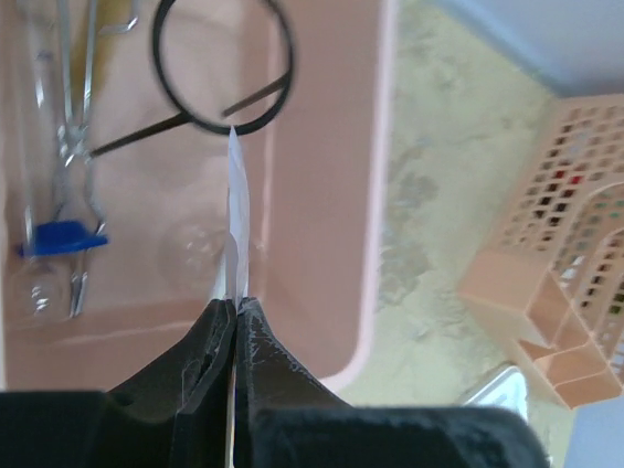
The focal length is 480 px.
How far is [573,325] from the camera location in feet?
2.021

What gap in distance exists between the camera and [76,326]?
311 mm

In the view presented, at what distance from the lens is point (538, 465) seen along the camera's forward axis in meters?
0.033

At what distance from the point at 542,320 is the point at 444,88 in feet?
0.981

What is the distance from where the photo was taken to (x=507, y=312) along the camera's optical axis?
1.813 ft

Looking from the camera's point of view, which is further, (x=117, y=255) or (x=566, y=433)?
(x=566, y=433)

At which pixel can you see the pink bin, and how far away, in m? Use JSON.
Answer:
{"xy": [339, 179], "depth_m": 0.302}

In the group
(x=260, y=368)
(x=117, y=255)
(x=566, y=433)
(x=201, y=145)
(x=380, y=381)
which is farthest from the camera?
(x=566, y=433)

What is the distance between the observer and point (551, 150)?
0.641m

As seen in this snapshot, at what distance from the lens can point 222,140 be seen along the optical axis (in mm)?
371

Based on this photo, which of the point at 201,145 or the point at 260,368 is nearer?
the point at 260,368

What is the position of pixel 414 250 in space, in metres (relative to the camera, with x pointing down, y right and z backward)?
(0.018, 0.112, -0.541)

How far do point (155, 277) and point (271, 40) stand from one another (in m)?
0.199

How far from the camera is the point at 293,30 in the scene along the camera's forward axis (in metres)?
0.330

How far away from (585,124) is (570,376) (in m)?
0.346

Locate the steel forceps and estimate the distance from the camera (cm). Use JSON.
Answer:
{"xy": [74, 136], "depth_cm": 30.2}

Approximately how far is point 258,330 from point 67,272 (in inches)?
9.99

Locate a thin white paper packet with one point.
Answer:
(234, 201)

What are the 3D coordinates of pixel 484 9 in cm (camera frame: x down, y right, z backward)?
(-24.5, 18.6, -53.3)

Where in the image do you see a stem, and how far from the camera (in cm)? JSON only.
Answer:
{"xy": [156, 52], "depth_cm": 21.4}

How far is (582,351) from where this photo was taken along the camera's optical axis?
0.670 meters
